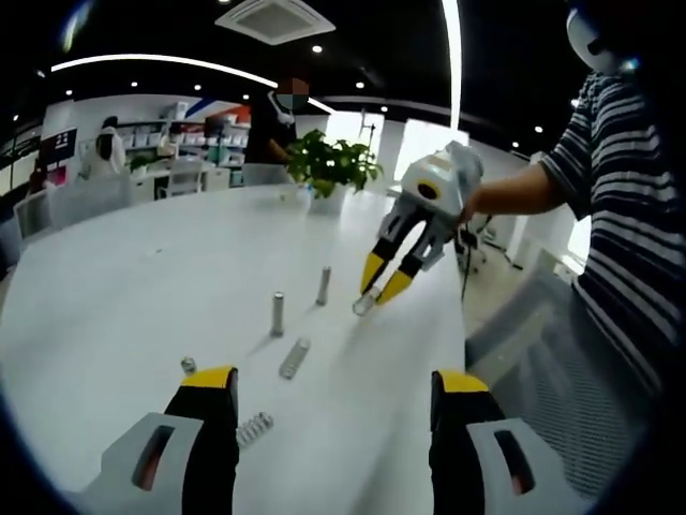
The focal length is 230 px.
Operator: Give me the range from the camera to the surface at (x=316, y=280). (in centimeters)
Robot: 39.4 centimeters
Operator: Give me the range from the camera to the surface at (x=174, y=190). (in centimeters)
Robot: 202.9 centimeters
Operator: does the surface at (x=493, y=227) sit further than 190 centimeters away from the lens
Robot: yes
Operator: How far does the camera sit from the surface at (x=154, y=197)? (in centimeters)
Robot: 194.5 centimeters
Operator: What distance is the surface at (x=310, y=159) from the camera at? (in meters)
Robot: 0.817 meters
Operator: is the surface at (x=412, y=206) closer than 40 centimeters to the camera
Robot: yes
